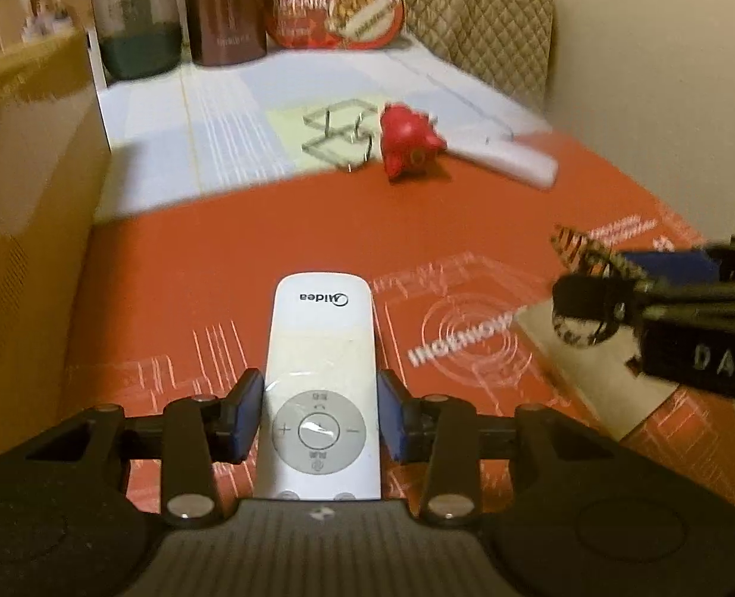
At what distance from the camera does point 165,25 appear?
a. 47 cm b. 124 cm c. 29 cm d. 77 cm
a. 47 cm
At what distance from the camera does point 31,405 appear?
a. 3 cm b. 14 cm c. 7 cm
b. 14 cm
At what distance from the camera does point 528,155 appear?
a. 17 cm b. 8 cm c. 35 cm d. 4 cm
c. 35 cm
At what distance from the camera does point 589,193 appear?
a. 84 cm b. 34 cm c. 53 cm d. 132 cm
b. 34 cm
